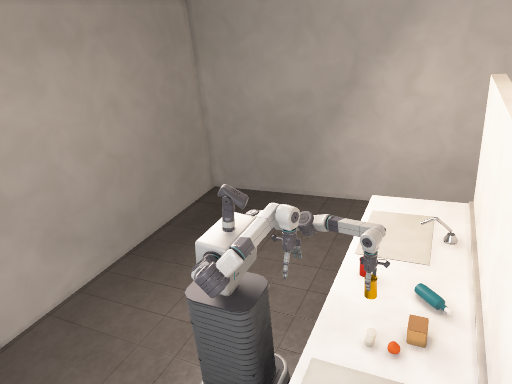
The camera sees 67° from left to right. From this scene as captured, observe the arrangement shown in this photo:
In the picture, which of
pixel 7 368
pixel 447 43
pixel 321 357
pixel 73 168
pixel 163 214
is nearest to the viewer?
pixel 321 357

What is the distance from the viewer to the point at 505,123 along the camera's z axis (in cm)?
162.8

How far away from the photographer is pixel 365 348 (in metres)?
1.67

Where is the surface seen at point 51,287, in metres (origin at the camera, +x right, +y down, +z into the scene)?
(-1.882, 0.879, 3.531)

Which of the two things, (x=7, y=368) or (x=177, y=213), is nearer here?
(x=7, y=368)

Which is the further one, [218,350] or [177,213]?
[177,213]

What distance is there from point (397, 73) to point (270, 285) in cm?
265.9

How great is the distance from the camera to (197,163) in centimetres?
546.6

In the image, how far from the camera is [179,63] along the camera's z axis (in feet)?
16.11

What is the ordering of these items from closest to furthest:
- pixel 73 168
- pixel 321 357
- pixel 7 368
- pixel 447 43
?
pixel 321 357
pixel 7 368
pixel 73 168
pixel 447 43

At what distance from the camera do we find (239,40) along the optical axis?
481.2cm

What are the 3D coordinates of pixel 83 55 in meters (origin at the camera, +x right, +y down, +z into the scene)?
(-1.629, -1.289, 3.624)

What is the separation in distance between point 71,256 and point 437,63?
4.17 metres

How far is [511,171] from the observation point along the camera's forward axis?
138.1 cm

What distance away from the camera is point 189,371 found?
274.5 centimetres

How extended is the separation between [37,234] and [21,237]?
142mm

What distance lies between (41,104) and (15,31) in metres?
0.58

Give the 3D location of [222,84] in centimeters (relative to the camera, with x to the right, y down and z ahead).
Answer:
(-45.1, -144.7, 516.5)

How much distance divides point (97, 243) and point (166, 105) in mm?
1864

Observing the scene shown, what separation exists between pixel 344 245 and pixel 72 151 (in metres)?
2.85

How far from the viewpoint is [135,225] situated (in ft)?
14.59

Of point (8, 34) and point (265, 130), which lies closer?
point (8, 34)

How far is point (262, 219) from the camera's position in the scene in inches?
59.08
